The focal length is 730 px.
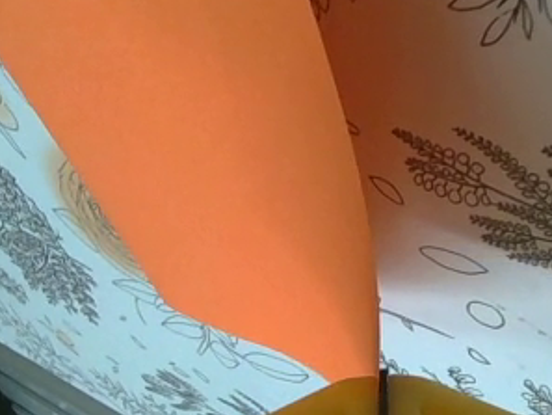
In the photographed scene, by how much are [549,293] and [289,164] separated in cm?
4.2

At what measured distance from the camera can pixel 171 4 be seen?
0.283 ft

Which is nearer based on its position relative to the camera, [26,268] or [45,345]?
[26,268]

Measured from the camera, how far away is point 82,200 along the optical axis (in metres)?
0.18

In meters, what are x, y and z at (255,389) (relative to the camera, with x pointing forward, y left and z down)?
(0.189, 0.005, 0.045)

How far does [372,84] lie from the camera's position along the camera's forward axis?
0.322 ft

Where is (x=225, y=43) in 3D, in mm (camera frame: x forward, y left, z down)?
(86, 6, -19)

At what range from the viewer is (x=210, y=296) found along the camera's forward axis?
0.434ft

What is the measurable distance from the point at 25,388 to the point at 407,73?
0.31 metres

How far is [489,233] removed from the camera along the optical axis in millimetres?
102

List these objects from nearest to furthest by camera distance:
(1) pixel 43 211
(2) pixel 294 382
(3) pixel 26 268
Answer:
(2) pixel 294 382 < (1) pixel 43 211 < (3) pixel 26 268

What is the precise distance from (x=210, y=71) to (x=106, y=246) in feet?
0.36

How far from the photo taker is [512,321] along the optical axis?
0.366ft

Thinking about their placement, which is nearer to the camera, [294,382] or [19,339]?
[294,382]

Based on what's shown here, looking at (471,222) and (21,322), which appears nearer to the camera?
(471,222)

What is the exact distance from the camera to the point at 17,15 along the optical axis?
0.350 feet

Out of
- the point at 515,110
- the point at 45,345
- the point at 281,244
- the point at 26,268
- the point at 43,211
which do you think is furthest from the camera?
the point at 45,345

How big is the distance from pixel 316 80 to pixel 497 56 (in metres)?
0.02

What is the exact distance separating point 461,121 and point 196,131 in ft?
0.12

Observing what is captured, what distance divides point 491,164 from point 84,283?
15.1 cm

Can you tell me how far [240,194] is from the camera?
4.15 inches

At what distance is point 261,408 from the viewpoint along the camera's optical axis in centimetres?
19.8

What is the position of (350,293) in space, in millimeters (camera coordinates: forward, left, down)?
(106, -11, 12)
